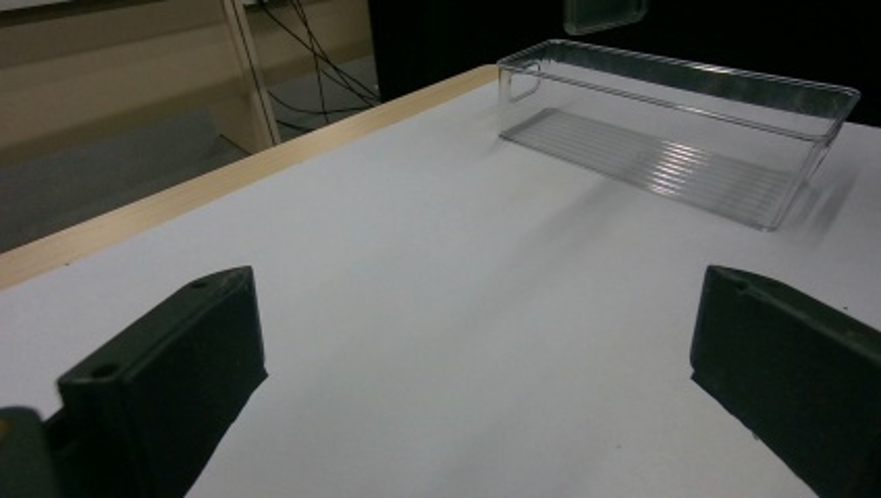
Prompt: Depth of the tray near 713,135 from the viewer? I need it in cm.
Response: 33.0 centimetres

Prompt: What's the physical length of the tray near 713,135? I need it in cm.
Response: 25.2 centimetres

